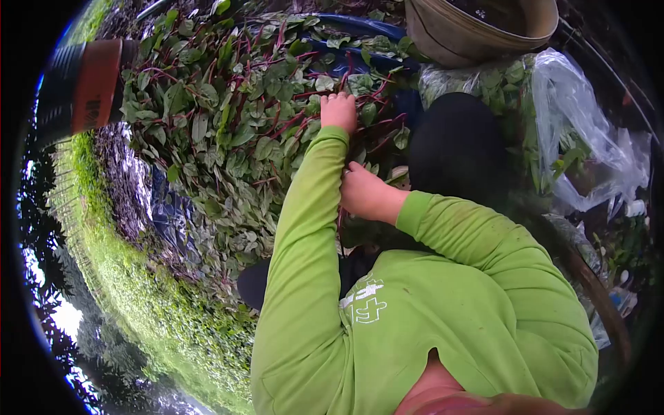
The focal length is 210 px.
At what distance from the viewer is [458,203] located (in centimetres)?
28.1

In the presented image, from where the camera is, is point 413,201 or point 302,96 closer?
point 413,201

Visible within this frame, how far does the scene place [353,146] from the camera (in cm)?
57.9

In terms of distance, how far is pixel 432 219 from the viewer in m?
0.292

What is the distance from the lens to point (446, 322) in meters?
0.174

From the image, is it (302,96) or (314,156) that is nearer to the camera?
(314,156)

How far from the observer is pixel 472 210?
0.869 feet

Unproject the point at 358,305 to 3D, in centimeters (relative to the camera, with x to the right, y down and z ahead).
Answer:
(1.8, 12.6, 24.6)

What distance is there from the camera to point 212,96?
0.436m

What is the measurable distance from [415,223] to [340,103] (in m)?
0.313

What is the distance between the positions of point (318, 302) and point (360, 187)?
0.700ft

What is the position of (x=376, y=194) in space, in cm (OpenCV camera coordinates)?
(5.4, -1.8, 35.2)

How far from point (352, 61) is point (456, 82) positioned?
305mm

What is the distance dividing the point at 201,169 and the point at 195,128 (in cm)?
19.4

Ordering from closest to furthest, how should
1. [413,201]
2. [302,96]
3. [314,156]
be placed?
[413,201] < [314,156] < [302,96]

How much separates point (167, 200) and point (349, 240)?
3.656 ft

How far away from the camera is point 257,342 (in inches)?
7.10

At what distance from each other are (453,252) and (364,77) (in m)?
0.491

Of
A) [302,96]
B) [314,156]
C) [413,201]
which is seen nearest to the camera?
[413,201]

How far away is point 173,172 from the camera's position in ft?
1.865

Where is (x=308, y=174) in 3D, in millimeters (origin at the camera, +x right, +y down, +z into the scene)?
(-57, -48, 333)

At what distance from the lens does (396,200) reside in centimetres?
33.2
